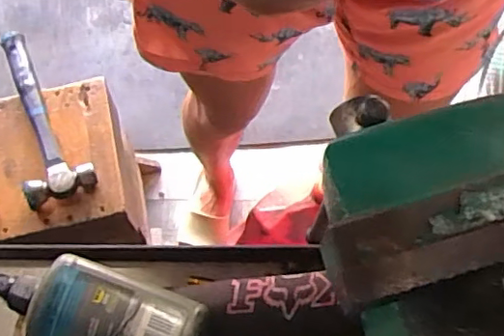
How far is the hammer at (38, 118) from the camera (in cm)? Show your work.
Opposite edges: (7, 33), (64, 198)
Actual span parallel to the image plane ≈ 28.8 cm
Apparent span = √((64 − 7)² + (198 − 33)²) = 175 px
Focal length ≈ 580 px
Distance = focal length × actual span ÷ apparent span = 580 × 28.8 ÷ 175 = 95.5 cm
